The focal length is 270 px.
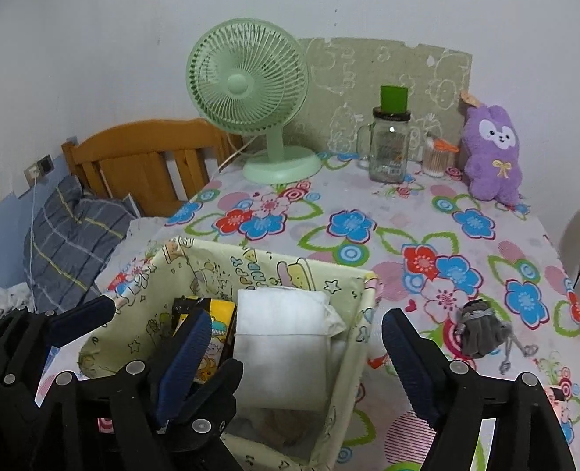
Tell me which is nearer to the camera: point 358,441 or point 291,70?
point 358,441

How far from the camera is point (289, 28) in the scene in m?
0.480

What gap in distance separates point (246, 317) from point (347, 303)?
85 millimetres

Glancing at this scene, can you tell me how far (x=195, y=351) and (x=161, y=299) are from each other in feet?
0.556

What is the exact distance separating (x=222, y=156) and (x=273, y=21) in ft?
1.263

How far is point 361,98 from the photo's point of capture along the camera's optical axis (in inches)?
21.49

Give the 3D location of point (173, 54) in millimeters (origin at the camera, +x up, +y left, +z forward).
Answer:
(505, 327, 579)

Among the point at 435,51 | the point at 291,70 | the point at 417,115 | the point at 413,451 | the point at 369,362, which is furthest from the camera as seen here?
the point at 417,115

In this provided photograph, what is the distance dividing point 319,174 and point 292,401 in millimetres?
466

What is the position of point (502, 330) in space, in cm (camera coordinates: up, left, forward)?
(-9.6, -21.6, 19.9)

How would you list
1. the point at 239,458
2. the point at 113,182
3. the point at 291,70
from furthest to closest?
the point at 113,182, the point at 291,70, the point at 239,458

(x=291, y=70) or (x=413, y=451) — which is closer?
(x=413, y=451)

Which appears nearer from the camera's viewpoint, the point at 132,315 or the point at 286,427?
the point at 286,427

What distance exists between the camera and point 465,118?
478 millimetres

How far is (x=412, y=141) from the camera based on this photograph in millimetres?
566

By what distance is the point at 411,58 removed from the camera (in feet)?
1.465

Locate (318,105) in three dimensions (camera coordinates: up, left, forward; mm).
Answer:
(309, -65, 588)

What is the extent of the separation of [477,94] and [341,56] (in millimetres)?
321

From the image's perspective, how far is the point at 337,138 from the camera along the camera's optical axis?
62.6cm

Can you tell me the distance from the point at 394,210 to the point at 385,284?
16.8cm

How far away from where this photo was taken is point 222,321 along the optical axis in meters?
0.212

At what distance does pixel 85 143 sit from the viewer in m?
0.846

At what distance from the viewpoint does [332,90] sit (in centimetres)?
55.6
